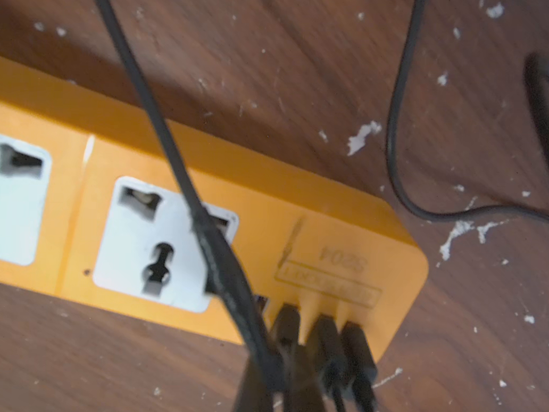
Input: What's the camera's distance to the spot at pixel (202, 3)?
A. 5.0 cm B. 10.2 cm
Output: B
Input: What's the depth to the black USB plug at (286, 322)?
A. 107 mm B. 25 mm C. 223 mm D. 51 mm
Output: A
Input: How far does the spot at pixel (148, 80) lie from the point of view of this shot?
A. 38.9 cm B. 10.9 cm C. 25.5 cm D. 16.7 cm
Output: B
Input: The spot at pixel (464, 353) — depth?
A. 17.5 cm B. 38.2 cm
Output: A
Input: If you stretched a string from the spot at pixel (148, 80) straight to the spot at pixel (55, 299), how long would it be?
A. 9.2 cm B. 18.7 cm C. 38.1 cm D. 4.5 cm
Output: A
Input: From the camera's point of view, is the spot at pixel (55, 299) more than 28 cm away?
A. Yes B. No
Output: B
